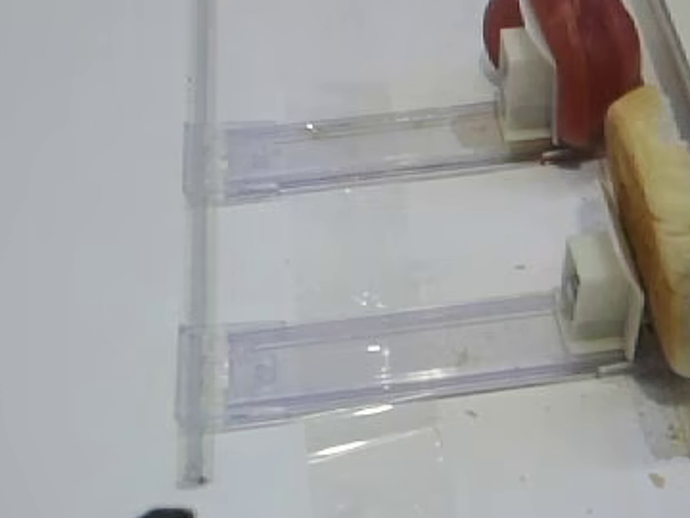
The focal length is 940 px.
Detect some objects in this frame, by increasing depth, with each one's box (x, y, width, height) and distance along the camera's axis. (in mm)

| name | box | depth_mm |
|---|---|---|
| clear plastic rail | [180, 292, 451, 140] | 326 |
| clear plastic rail | [188, 102, 366, 103] | 382 |

